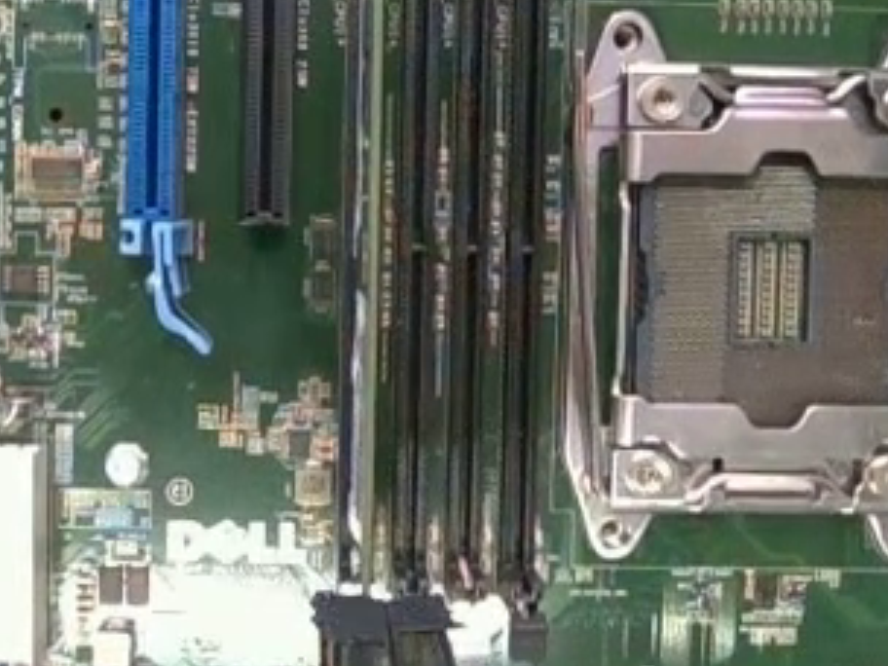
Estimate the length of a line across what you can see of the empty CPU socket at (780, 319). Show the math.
Physical span ~ 8.3 cm
Edge pixels: (778, 511), (783, 67)
Span in pixels = sqrt((783 - 778)**2 + (511 - 67)**2) = 444 px
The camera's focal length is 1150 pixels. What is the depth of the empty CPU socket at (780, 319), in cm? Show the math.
Distance = focal length * physical span / span in pixels = 1150 * 8.3 / 444 = 21.5 cm
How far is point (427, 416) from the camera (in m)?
0.216
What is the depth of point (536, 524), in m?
0.217
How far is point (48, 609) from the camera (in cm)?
21.8
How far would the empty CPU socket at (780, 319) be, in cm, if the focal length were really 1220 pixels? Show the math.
Distance = focal length * physical span / span in pixels = 1220 * 8.3 / 444 = 22.8 cm
